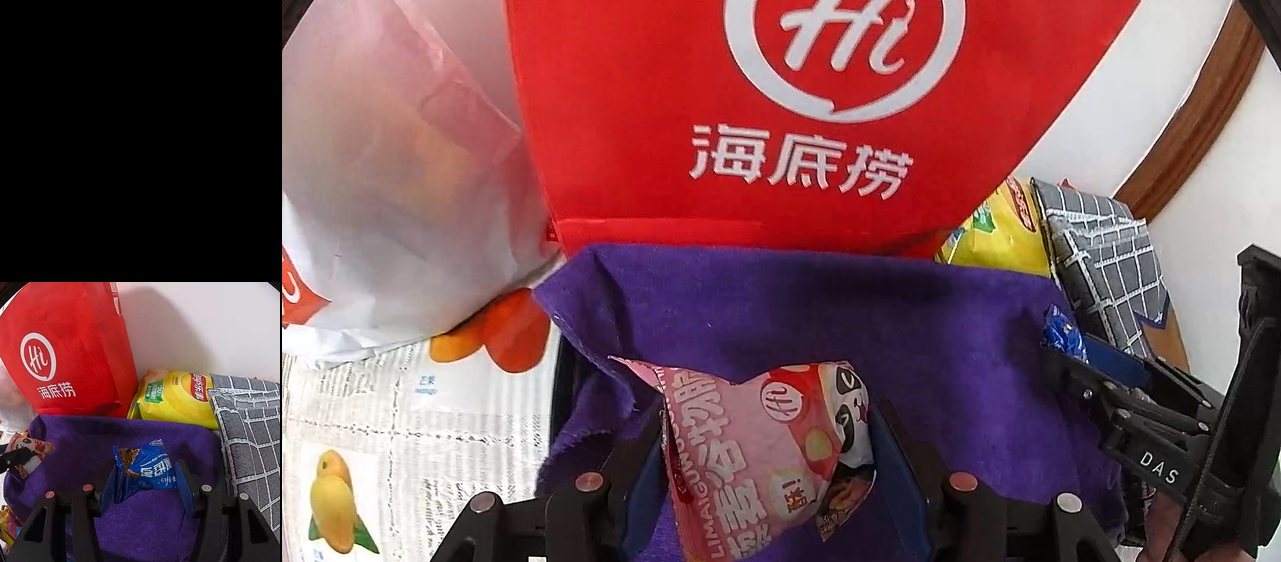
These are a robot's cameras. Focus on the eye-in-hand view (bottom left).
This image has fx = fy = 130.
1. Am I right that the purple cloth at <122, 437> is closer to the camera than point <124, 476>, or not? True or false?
false
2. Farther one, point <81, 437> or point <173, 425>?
point <81, 437>
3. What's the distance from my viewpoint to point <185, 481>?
around 7.8 cm
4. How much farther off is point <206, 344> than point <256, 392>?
around 4.2 cm
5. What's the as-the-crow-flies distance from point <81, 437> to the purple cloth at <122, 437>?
around 7.9 cm
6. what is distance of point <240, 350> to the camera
around 18.3 cm
